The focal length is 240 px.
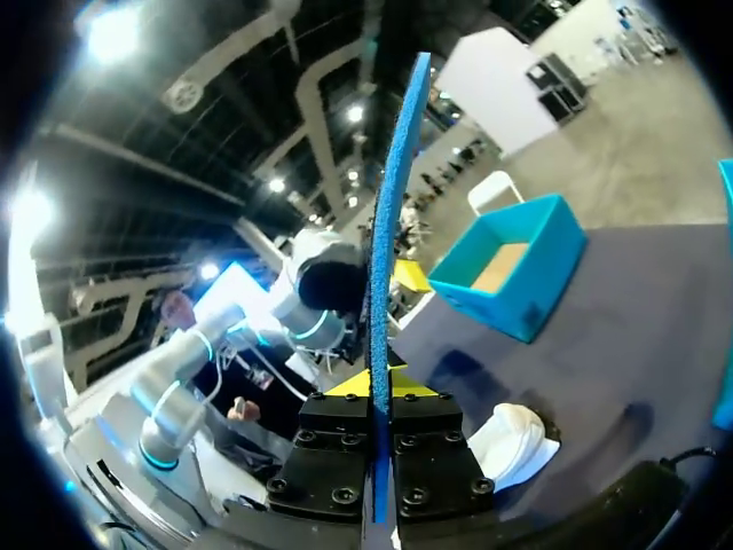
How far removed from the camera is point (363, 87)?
5.28m

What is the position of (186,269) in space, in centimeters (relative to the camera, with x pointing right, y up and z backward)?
(-537.4, 32.7, -498.6)

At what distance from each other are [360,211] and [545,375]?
719.6cm

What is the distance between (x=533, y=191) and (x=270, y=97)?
5.47 metres

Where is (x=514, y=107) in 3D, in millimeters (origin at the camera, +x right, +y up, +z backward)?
(2819, 3726, -3557)

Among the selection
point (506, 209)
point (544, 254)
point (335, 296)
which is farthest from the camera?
point (506, 209)

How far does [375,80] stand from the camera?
526.0cm

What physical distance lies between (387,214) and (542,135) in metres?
5.88

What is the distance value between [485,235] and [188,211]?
6374mm

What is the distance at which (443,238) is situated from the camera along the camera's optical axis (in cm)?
456.1

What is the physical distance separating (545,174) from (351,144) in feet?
19.99

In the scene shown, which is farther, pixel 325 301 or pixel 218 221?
pixel 218 221

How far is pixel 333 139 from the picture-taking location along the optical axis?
6.35 metres

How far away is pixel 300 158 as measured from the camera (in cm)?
609.9

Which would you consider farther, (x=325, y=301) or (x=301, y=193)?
(x=301, y=193)

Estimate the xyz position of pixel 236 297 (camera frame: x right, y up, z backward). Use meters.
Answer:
(-1.182, -0.126, -1.697)

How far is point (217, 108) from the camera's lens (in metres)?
2.98

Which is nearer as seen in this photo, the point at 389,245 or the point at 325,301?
the point at 389,245

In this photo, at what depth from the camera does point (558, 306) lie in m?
0.40

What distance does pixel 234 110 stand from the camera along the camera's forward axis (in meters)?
3.36

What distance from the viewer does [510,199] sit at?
9.765 feet

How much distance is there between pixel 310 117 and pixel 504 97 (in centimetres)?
479.7

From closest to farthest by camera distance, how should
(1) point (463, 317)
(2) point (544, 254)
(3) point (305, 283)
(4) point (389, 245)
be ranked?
1. (4) point (389, 245)
2. (3) point (305, 283)
3. (2) point (544, 254)
4. (1) point (463, 317)
